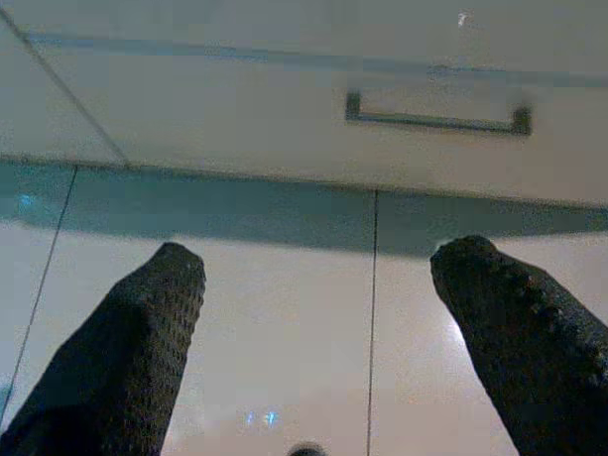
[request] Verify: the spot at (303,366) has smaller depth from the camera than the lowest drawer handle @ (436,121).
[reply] no
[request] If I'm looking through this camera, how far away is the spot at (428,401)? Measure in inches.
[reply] 24.7 inches
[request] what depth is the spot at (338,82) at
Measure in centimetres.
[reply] 41.0 centimetres
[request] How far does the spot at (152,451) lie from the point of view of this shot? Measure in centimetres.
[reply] 6.9 centimetres
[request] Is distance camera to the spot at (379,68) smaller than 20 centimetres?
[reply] no
